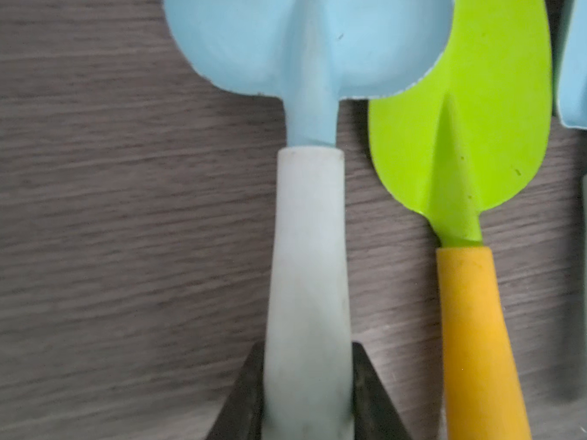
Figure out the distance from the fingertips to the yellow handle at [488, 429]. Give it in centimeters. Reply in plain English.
roughly 5.5 centimeters

